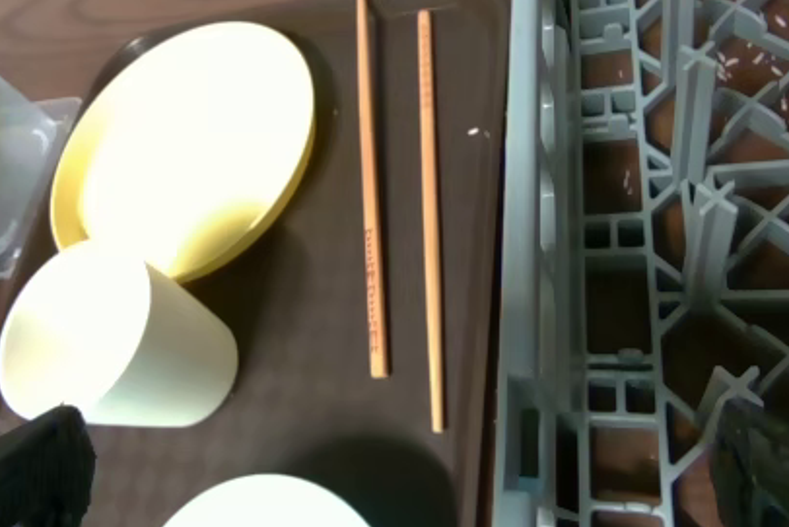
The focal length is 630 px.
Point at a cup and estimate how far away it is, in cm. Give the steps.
Location: (115, 349)
Edge pixels: (112, 422), (124, 254)
Size in the image = sqrt((124 - 112)^2 + (422 - 254)^2) = 168 px
Actual size: about 6.8 cm
Depth = focal length * actual size / size in the image = 630 * 6.8 / 168 = 25.5 cm
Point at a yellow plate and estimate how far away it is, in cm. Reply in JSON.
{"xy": [185, 156], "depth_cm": 39.5}
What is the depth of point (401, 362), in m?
0.285
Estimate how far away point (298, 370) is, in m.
0.303
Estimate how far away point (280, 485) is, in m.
0.232
